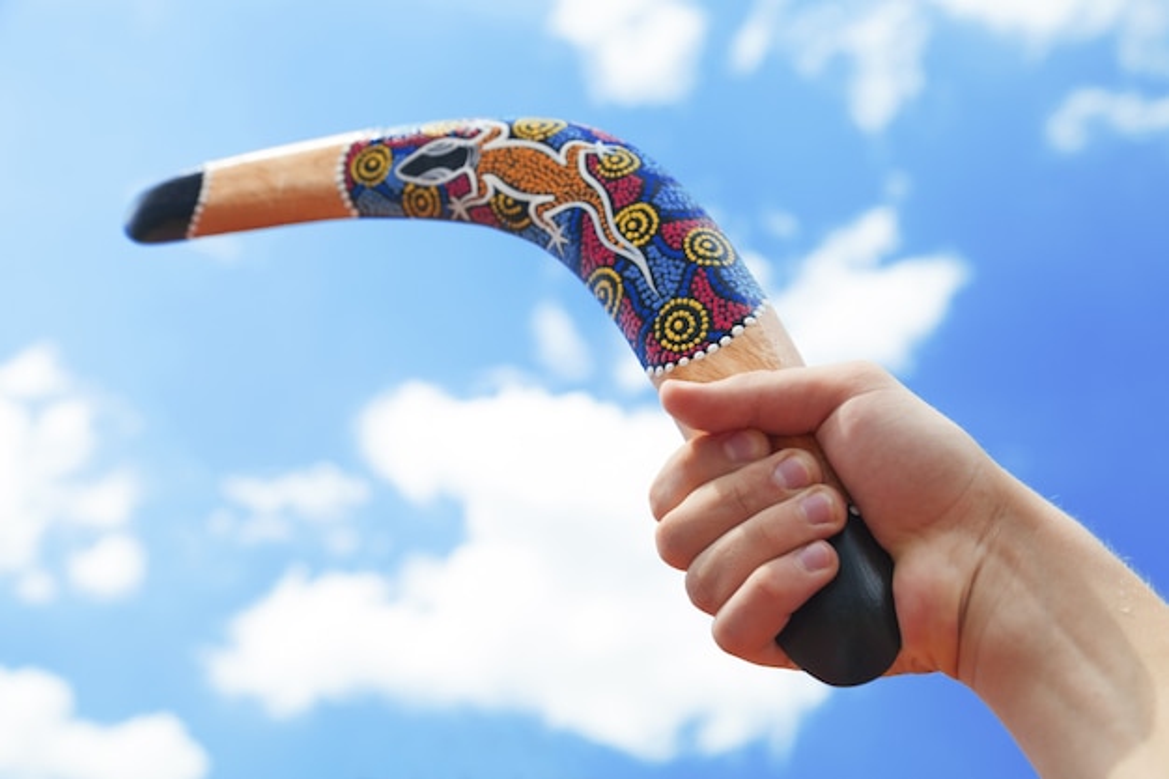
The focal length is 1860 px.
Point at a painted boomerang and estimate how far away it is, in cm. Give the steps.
Pixel: (592, 243)
Opposite edges: (279, 148), (889, 563)
Span in the image = √((889 − 279)² + (563 − 148)²) = 738 px
Physical span ≈ 22.5 cm
Distance = focal length × physical span / span in the image = 1860 × 22.5 / 738 = 56.7 cm
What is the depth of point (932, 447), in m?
0.497
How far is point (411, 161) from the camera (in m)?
0.592
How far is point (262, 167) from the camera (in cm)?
59.8
